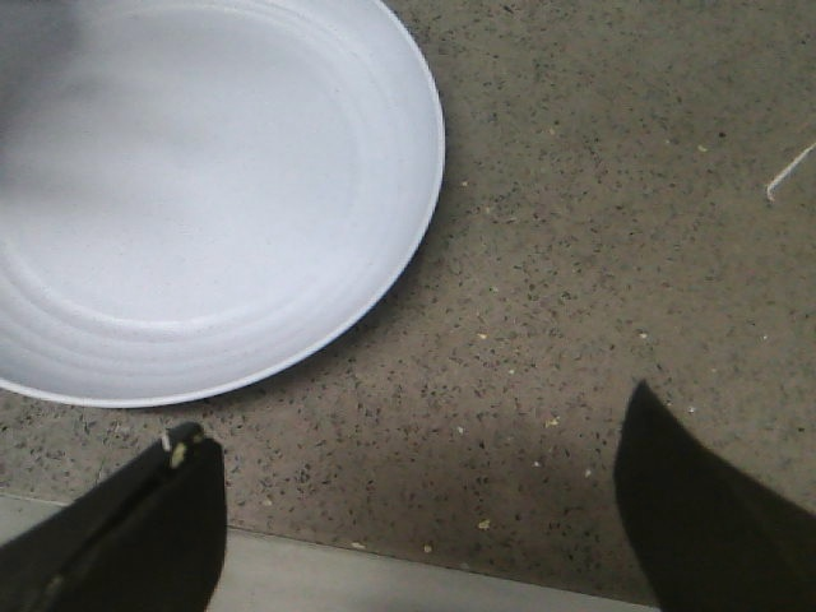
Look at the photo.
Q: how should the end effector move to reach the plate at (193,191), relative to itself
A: 9.5 cm to the left, 1.6 cm up and 17.1 cm forward to reach the plate at (193,191).
